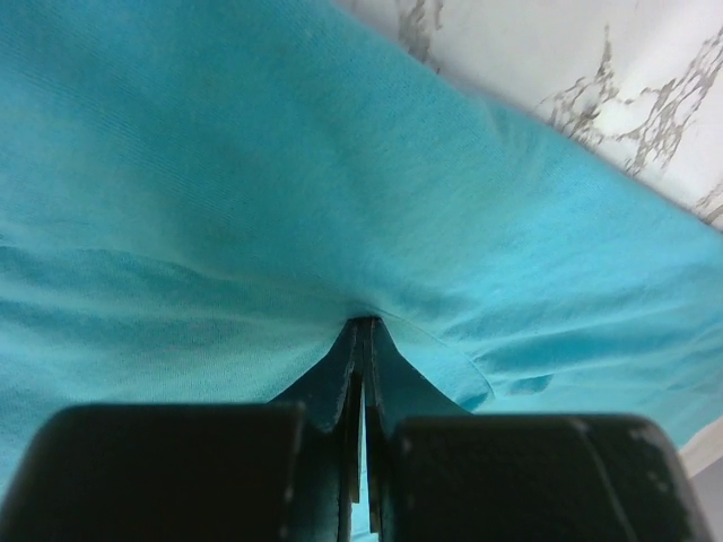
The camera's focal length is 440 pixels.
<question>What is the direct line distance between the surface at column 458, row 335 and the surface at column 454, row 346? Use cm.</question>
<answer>Roughly 1.0 cm.</answer>
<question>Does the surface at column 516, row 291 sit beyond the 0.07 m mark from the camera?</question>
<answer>Yep.</answer>
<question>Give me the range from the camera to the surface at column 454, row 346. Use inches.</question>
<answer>Roughly 7.3 in.</answer>
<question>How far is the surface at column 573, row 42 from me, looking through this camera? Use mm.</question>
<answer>Roughly 113 mm.</answer>
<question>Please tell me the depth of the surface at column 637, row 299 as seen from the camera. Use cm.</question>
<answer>Roughly 21.2 cm.</answer>
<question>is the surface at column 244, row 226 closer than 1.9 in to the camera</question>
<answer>Nope.</answer>
